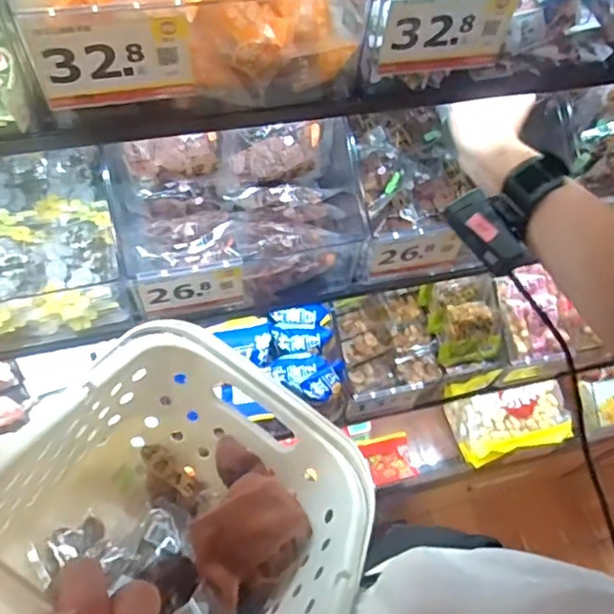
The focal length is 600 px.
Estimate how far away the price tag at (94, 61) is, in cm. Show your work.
Edges: (31, 61), (190, 43)
Real size ≈ 9.7 cm
Apparent size = √((190 - 31)² + (61 - 43)²) = 160 px
Distance from the camera = focal length · real size / apparent size = 600 · 9.7 / 160 = 36.4 cm
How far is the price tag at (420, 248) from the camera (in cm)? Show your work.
Edges: (368, 261), (461, 244)
Real size ≈ 9.1 cm
Apparent size = √((461 - 368)² + (261 - 244)²) = 95 px
Distance from the camera = focal length · real size / apparent size = 600 · 9.1 / 95 = 57.5 cm
